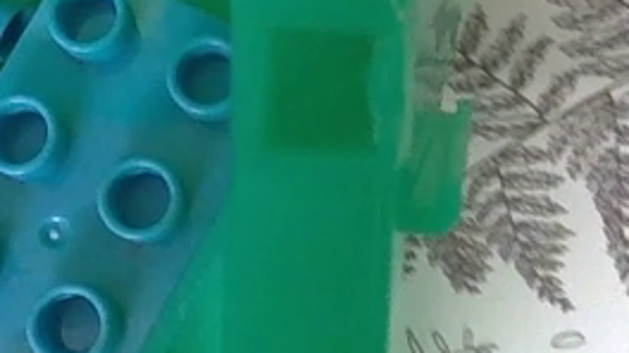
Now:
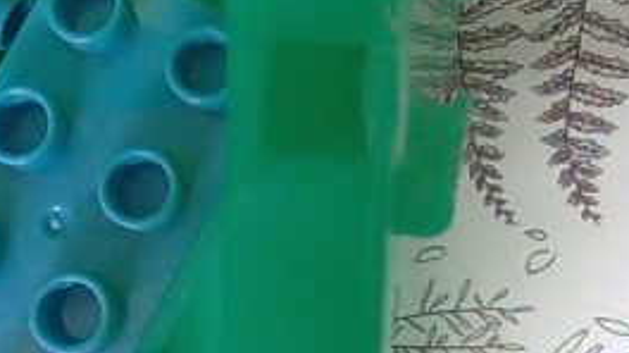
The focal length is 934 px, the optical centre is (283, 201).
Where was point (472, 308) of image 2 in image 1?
out of view
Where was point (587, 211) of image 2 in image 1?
out of view
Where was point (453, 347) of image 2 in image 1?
out of view
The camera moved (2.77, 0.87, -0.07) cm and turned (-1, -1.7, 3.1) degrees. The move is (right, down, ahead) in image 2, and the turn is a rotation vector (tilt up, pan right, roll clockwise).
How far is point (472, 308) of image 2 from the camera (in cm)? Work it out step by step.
Match in image 1: out of view, so can't triangulate
Depth ~ 14.9 cm
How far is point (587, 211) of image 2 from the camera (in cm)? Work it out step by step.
Match in image 1: out of view, so can't triangulate
Depth ~ 14.2 cm
